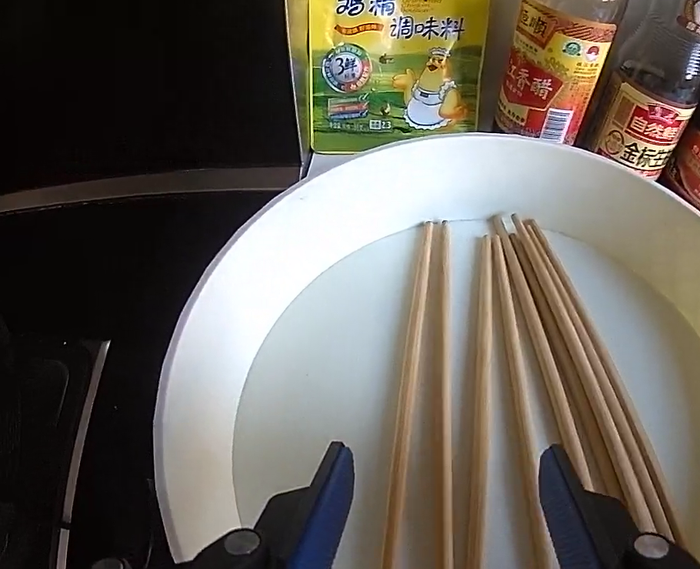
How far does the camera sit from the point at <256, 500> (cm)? 18.6 cm.
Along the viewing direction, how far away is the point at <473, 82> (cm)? 31.5 cm.
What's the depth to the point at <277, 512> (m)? 0.089 m.
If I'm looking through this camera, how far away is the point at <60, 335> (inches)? 10.8 in.
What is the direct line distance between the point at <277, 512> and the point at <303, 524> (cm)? 0.8 cm.
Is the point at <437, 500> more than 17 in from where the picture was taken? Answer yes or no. No.
